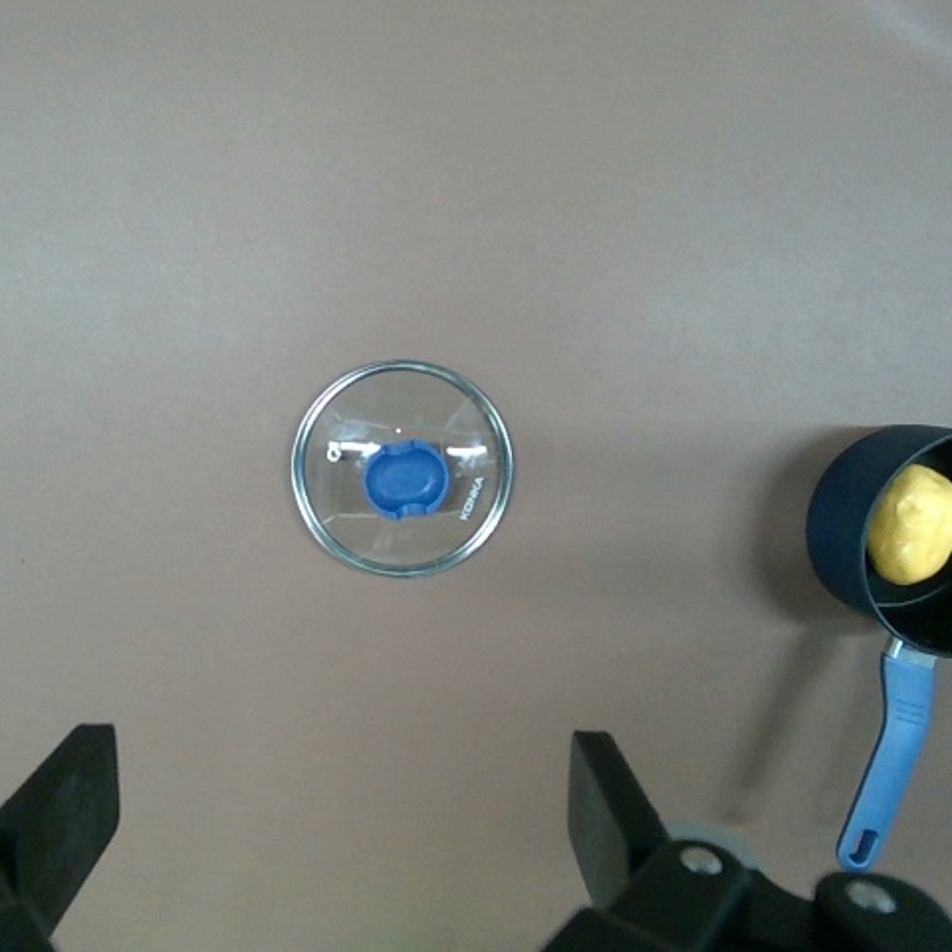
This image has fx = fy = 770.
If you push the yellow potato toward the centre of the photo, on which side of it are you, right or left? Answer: right
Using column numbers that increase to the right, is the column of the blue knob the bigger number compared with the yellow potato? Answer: no
